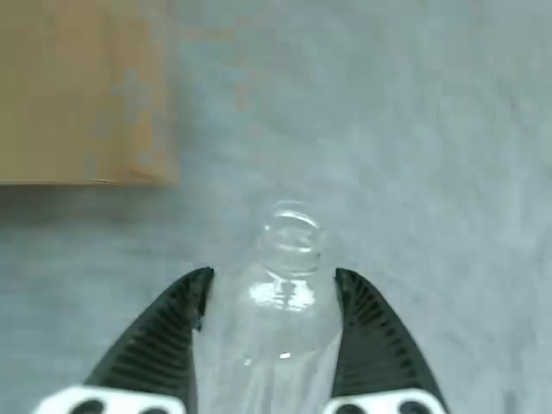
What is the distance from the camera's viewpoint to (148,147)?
228 millimetres

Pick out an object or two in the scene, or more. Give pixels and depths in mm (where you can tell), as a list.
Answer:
- cardboard box (82, 85): 224 mm
- clear bottle (284, 297)
- grey table (414, 129): 246 mm

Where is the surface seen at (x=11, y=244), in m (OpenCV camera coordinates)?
(-0.157, 0.021, 0.222)

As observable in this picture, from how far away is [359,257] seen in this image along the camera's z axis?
242 mm

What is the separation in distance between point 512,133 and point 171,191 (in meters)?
0.22

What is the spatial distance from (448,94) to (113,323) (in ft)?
0.81

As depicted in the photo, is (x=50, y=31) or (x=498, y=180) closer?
(x=50, y=31)

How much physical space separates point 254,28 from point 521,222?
208 millimetres

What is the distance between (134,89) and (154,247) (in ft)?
0.30

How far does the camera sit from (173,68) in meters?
0.23

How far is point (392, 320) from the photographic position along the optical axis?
0.326ft

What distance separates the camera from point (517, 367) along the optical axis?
0.819ft

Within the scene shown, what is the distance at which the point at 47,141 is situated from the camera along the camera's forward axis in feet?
0.73

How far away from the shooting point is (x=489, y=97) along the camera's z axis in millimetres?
252

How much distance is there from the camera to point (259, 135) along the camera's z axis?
9.32 inches

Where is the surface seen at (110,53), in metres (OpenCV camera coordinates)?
(-0.101, -0.089, 0.225)

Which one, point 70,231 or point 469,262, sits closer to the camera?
point 70,231
